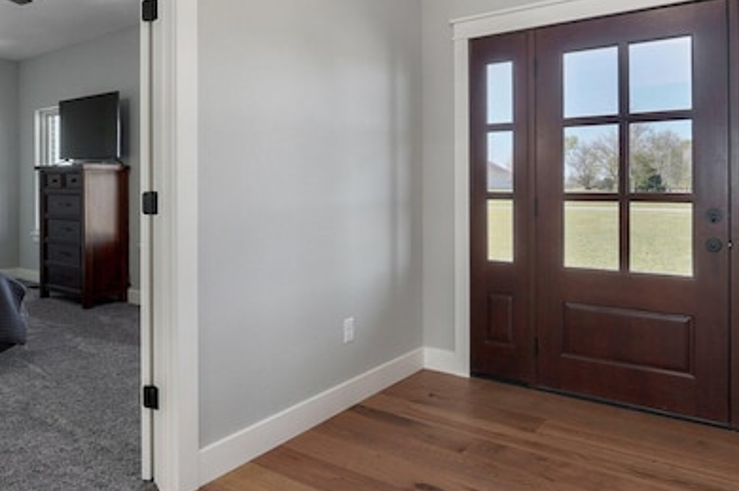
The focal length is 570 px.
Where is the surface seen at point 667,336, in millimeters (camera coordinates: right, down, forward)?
(1474, 441, 2865)

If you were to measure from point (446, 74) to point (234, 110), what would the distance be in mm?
1608

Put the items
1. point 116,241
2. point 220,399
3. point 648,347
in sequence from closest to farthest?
1. point 220,399
2. point 648,347
3. point 116,241

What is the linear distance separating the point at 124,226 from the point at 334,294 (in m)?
3.62

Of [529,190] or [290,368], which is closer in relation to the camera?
[290,368]

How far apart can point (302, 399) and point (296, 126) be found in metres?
1.28

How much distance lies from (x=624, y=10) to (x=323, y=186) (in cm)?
177

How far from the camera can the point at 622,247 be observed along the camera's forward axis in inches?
115

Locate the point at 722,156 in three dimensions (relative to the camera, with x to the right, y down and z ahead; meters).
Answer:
(1.64, -0.42, 2.63)

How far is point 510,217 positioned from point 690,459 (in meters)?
1.43

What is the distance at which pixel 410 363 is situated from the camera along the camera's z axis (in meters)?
3.53

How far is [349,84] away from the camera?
2.92m

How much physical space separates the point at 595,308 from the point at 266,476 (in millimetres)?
1857

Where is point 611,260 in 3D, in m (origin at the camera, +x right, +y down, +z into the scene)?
(1.26, 0.07, 2.98)

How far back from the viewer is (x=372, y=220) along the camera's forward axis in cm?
315

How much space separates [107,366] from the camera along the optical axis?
3.65 m

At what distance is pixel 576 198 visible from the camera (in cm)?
304

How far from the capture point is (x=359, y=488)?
2.22m

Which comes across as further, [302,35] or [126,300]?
[126,300]

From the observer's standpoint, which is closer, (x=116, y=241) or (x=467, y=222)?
(x=467, y=222)

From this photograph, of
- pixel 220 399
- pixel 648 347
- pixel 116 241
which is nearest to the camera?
pixel 220 399

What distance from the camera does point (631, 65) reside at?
2831mm

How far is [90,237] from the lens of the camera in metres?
5.36
